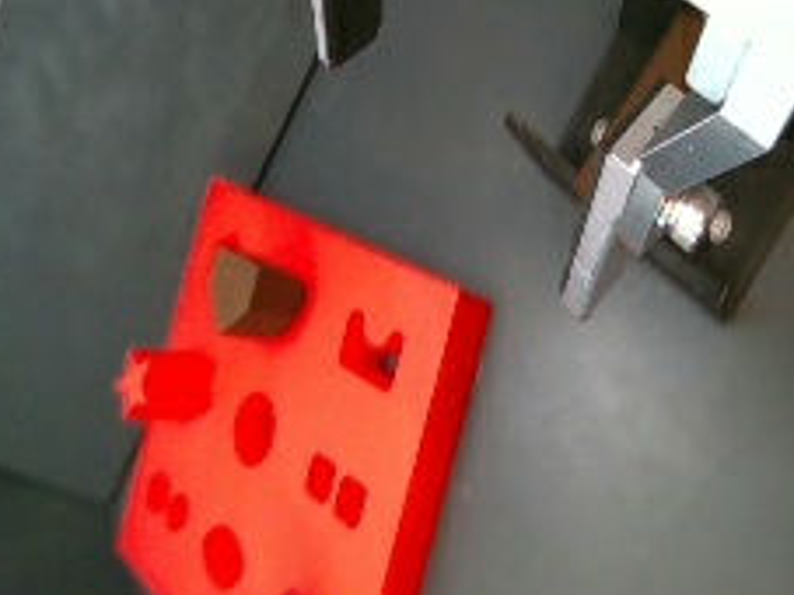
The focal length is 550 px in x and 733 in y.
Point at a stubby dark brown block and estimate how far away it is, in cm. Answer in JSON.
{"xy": [250, 295], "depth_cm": 32.0}
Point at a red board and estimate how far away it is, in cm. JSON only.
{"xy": [316, 467], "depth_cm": 35.0}
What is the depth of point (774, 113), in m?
0.081
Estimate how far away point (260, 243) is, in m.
0.391
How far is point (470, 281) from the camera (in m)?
0.361
